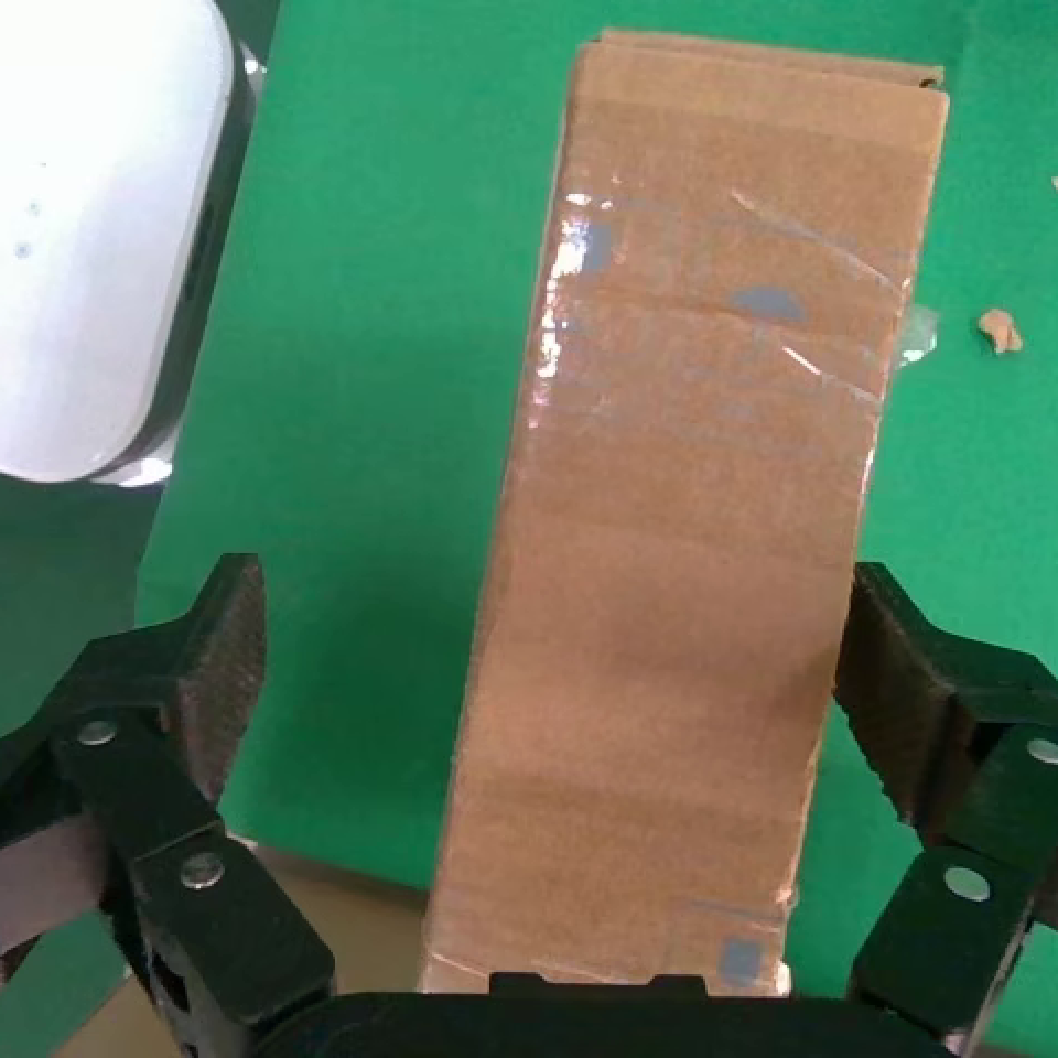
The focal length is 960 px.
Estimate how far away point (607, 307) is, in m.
0.120
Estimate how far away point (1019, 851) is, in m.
0.090
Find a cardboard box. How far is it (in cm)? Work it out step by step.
Pixel: (750, 155)
Edges: (501, 497), (852, 559)
Span in pixels = √((852 - 501)² + (559 - 497)²) = 356 px
Actual span ≈ 4.5 cm
Distance = focal length · actual span / span in pixels = 960 · 4.5 / 356 = 12.1 cm
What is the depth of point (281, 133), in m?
0.406
